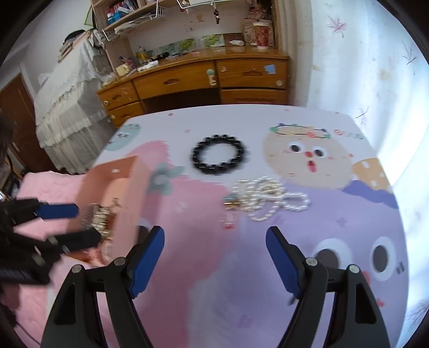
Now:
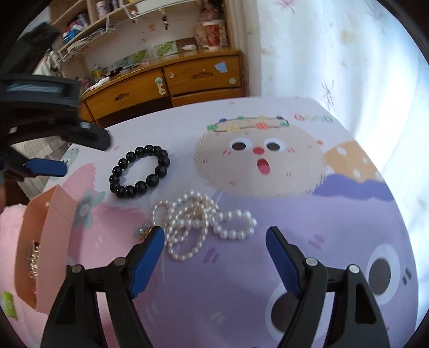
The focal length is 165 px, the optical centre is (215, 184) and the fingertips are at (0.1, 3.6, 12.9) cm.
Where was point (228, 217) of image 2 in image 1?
[290, 196]
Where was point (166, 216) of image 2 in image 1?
[246, 191]
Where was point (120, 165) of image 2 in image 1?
[200, 147]
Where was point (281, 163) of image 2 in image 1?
[324, 166]
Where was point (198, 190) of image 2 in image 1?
[268, 175]
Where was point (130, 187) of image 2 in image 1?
[214, 165]
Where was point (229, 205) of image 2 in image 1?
[290, 189]
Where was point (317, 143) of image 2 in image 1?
[349, 155]
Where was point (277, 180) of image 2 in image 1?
[320, 178]
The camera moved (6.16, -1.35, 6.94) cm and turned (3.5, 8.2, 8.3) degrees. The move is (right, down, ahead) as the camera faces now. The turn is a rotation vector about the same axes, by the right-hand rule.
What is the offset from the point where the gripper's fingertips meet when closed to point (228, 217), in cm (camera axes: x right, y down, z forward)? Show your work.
Match in image 1: (290, 196)
Lens distortion: too large to triangulate
Depth: about 15.0 cm
Right of the camera = (x - centre x) * depth / focal length = (228 - 215) * 15.0 / 165 = 1.2 cm
Down from the camera = (y - centre y) * depth / focal length = (217 - 184) * 15.0 / 165 = 3.0 cm
Offset = (right, down, depth) - fingertips = (1.2, 3.0, 15.0) - (0.1, 3.6, 12.9) = (1.1, -0.6, 2.1) cm
Would the fingertips close on that exact spot? no
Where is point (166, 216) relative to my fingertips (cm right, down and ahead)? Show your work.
Match in image 1: (246, 191)
Lens distortion: small
Corrected for the turn = (246, 191) rotated by (-3.5, -8.2, -8.3) degrees = (224, 198)
Parallax in x = 224 - 166 = 58 px
Pixels from centre = 224 - 215 = 9 px
Depth = (focal length * move right - pixels from centre * move ahead) / parallax = (165 * 6.16 - 9 * 6.94) / 58 = (1016.4 - 62.46) / 58 = 953.94 / 58 = 16.4 cm
Right of the camera: about -5.2 cm
Down from the camera: about 3.4 cm
Offset = (right, down, depth) - fingertips = (-5.2, 3.4, 16.4) - (0.1, 3.6, 12.9) = (-5.3, -0.2, 3.5) cm
Would the fingertips close on that exact spot? no
